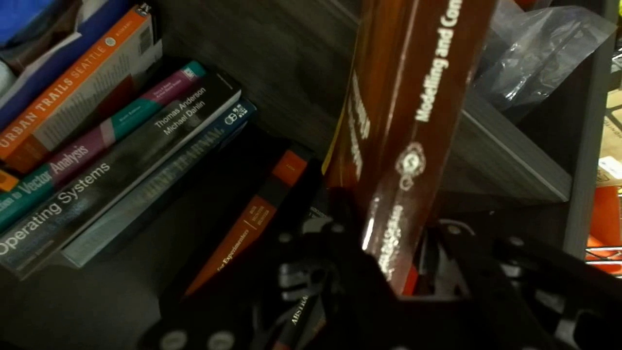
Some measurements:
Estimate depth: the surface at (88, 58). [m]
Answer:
0.290 metres, roughly.
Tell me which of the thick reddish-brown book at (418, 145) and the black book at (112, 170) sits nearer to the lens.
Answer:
The thick reddish-brown book is closer.
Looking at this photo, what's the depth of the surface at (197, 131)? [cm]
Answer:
35.5 centimetres from the camera.
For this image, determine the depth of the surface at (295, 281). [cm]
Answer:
The camera is 11.7 centimetres from the surface at (295, 281).
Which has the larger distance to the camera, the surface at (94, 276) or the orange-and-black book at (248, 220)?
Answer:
It's the surface at (94, 276).
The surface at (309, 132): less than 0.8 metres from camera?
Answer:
Yes
